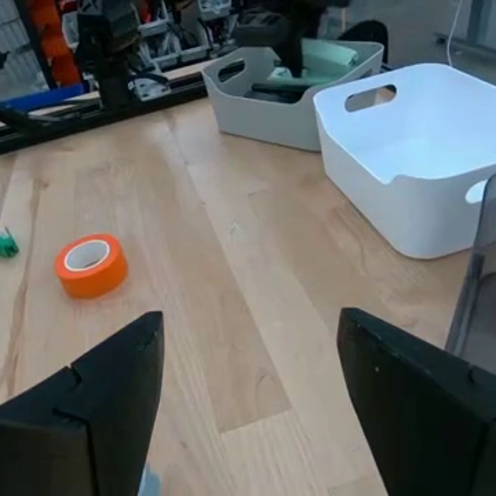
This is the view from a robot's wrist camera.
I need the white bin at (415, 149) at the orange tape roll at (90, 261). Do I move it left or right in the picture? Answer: Left
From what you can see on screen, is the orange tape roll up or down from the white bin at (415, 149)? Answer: Down
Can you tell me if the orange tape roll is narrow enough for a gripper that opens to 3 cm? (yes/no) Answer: No
